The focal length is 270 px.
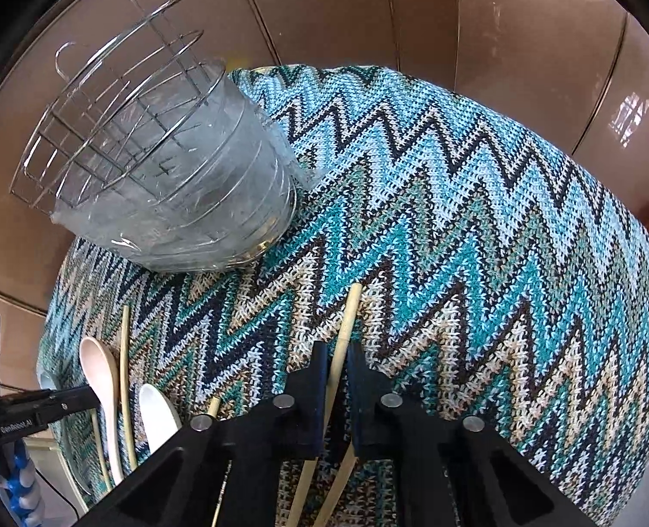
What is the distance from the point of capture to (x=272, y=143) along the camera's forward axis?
0.426ft

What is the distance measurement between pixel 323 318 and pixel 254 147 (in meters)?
0.10

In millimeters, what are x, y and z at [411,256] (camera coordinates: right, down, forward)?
(49, -4, 145)

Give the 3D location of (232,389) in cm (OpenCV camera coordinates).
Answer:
(-5.5, 7.3, 13.7)

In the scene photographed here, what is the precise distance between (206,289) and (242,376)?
0.07 meters

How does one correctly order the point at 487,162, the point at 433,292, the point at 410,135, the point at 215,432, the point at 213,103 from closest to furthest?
1. the point at 215,432
2. the point at 213,103
3. the point at 433,292
4. the point at 487,162
5. the point at 410,135

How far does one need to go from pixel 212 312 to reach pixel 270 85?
0.24m

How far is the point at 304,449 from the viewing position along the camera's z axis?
0.06 m

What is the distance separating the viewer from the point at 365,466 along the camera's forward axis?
105mm

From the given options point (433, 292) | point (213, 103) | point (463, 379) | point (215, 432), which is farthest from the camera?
point (433, 292)

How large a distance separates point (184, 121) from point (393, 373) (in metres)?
0.15

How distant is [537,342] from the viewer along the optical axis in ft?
0.34

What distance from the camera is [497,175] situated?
0.15 meters

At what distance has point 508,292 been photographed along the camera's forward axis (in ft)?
0.40

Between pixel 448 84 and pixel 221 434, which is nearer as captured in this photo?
pixel 221 434

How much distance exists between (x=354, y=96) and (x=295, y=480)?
0.976ft

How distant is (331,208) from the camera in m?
0.17

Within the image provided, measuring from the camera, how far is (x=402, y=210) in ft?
0.52

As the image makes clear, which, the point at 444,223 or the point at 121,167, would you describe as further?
the point at 444,223

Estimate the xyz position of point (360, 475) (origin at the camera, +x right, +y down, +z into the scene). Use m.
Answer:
(0.017, 0.108, 0.103)

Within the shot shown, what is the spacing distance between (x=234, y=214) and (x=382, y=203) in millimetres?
91

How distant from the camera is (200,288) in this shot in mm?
169

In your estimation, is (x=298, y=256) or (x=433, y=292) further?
(x=298, y=256)
